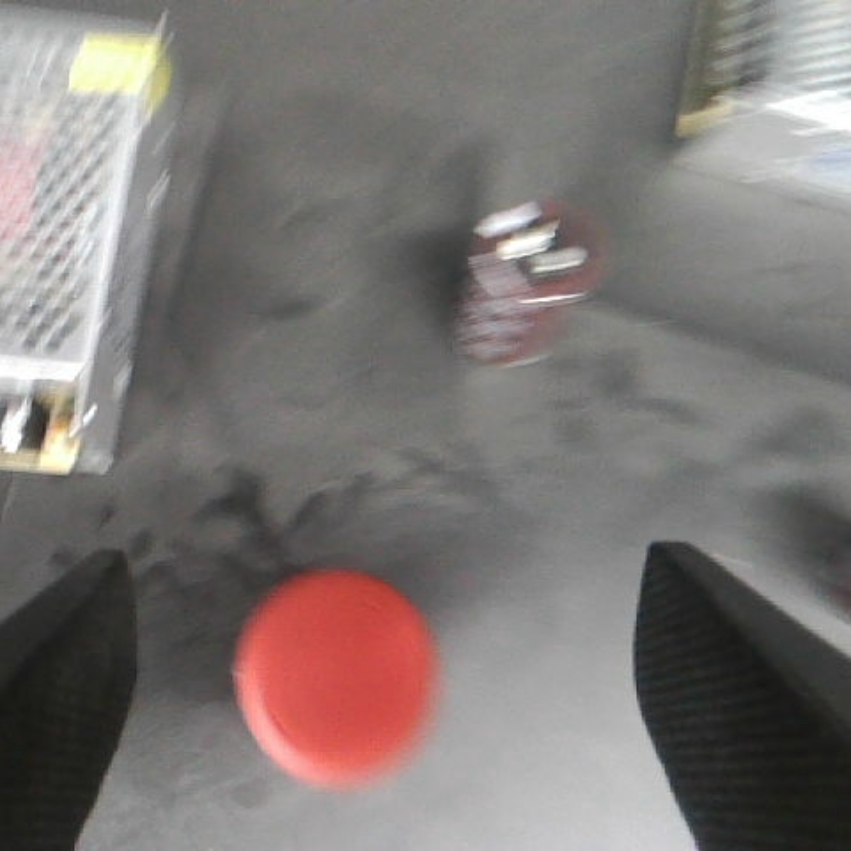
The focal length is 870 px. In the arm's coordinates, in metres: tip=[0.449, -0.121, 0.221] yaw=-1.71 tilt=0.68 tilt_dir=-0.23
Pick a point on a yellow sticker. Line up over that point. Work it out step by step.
Yellow sticker: pixel (119, 68)
Spot straight below the gripper: (364, 619)
Gap right in the picture: about -0.072 m
Gap up in the picture: about 0.161 m
Picture right, in the arm's axes = (cos(yaw), sin(yaw)) = (cos(-1.71), sin(-1.71)) = (-0.139, -0.990)
Picture up, in the arm's axes = (-sin(yaw), cos(yaw)) = (0.990, -0.139)
Move = gap right * picture right + gap up * picture up = -0.072 * (-0.139, -0.990) + 0.161 * (0.990, -0.139) = (0.169, 0.049) m
New position = tip + move = (0.449, -0.121) + (0.169, 0.049) = (0.618, -0.072) m
Distance to move = sqrt(0.169^2 + 0.049^2) = 0.176 m
Lined up already (within 0.02 m)? 0.176 >= 0.02, so no
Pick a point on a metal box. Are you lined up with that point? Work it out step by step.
Metal box: pixel (2, 231)
Spot straight below the gripper: (364, 619)
Gap right in the picture: about -0.099 m
Gap up in the picture: about 0.105 m
Picture right, in the arm's axes = (cos(yaw), sin(yaw)) = (cos(-1.71), sin(-1.71)) = (-0.139, -0.990)
Picture up, in the arm's axes = (-sin(yaw), cos(yaw)) = (0.990, -0.139)
Move = gap right * picture right + gap up * picture up = -0.099 * (-0.139, -0.990) + 0.105 * (0.990, -0.139) = (0.118, 0.083) m
New position = tip + move = (0.449, -0.121) + (0.118, 0.083) = (0.567, -0.038) m
Distance to move = sqrt(0.118^2 + 0.083^2) = 0.144 m
Lined up (within 0.02 m)? 0.144 >= 0.02, so no
